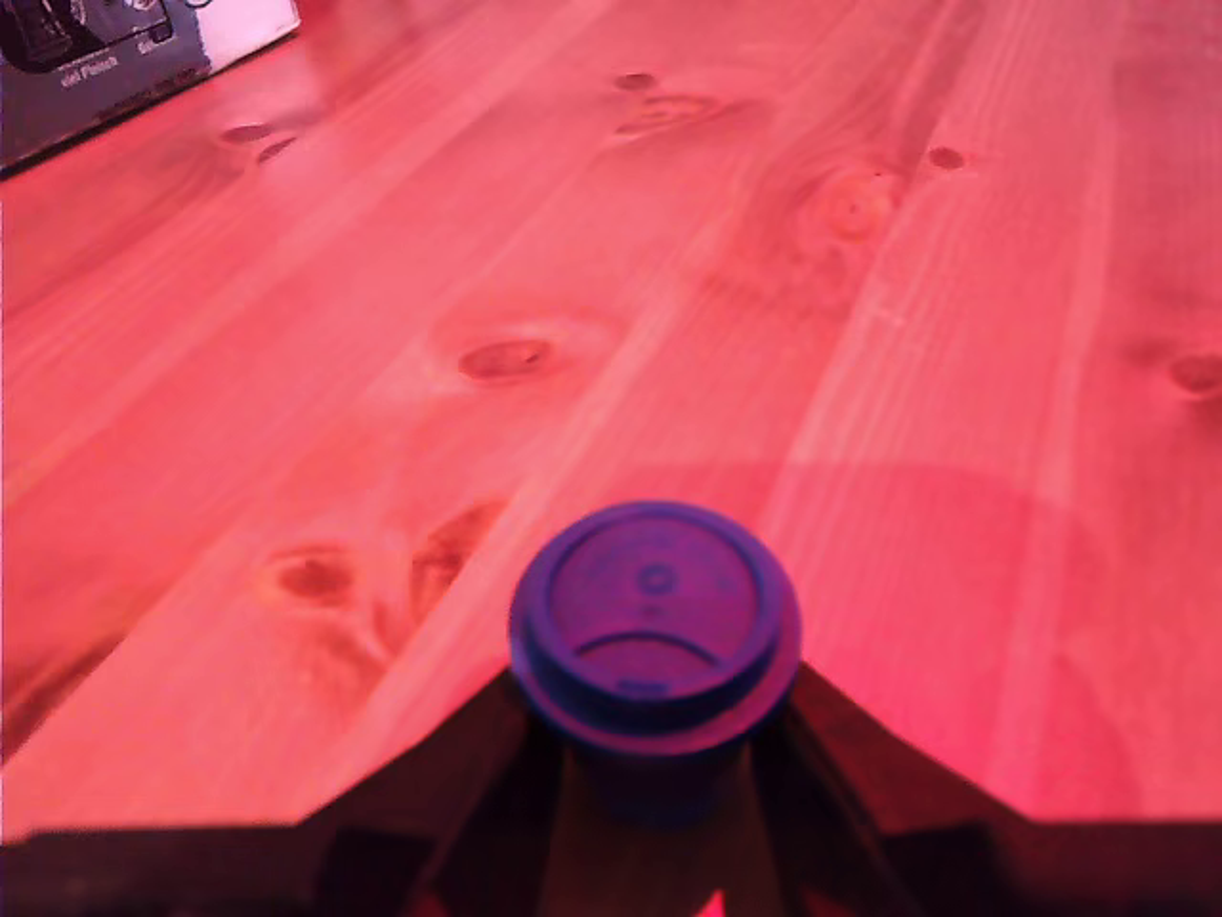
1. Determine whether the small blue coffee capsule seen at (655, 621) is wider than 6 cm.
No.
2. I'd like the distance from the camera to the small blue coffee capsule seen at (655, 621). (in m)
0.100 m.
